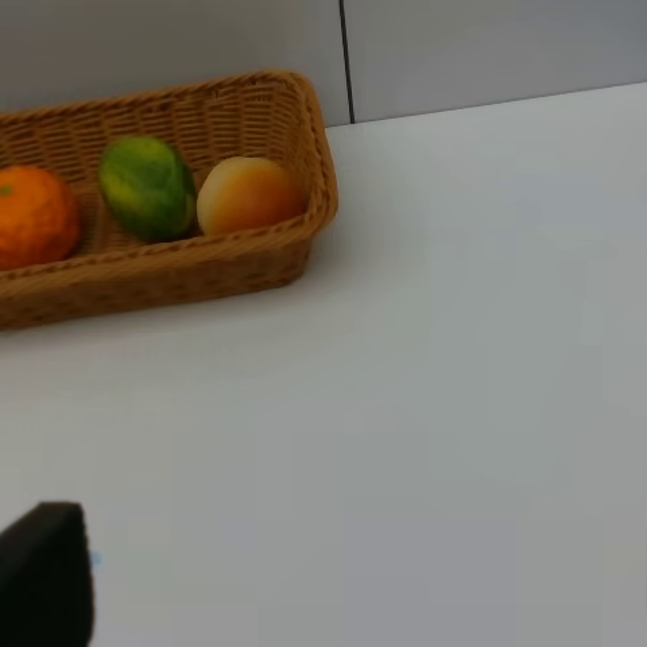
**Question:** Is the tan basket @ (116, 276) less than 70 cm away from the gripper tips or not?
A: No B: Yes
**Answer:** B

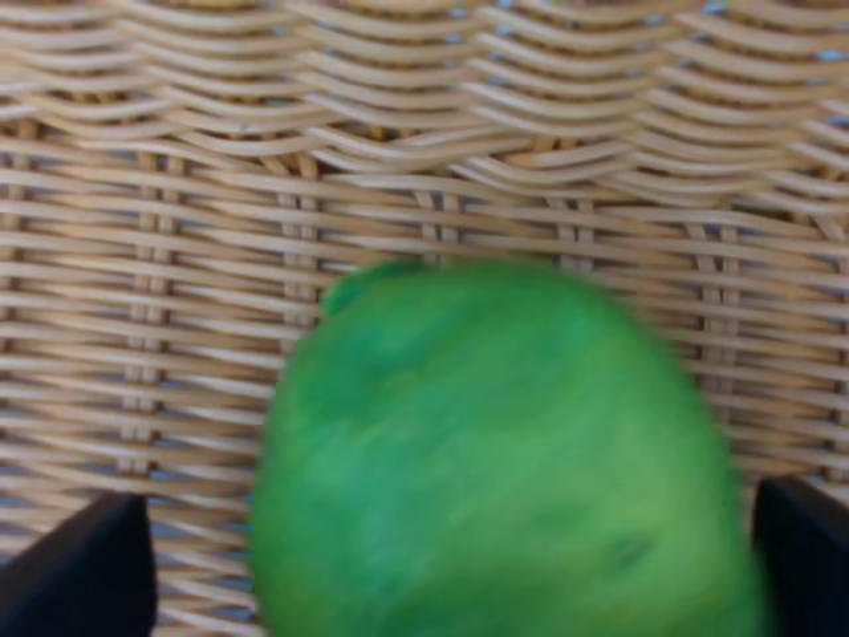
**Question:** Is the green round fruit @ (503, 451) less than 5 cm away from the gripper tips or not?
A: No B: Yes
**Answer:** B

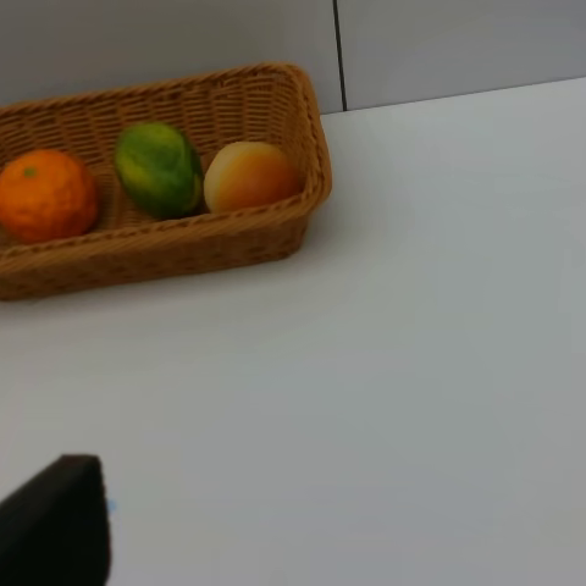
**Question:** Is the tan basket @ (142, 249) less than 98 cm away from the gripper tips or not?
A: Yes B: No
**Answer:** A

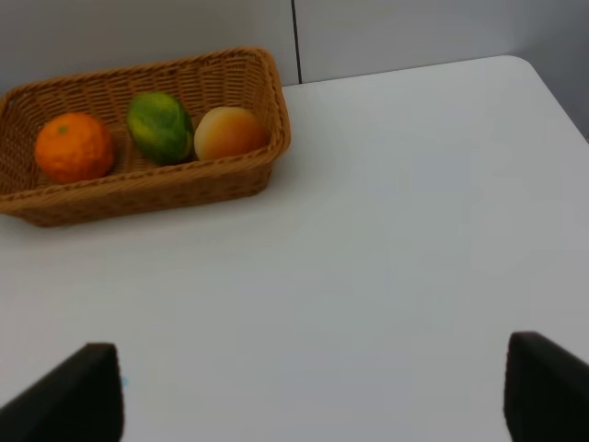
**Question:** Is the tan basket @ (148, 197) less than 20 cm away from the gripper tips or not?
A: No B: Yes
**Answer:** A

